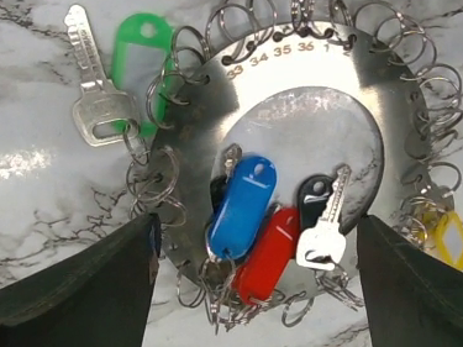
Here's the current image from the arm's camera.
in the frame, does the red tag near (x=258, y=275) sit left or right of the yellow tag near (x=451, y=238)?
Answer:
left
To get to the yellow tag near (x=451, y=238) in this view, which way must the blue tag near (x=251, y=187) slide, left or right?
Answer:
right
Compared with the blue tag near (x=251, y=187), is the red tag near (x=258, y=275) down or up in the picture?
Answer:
down
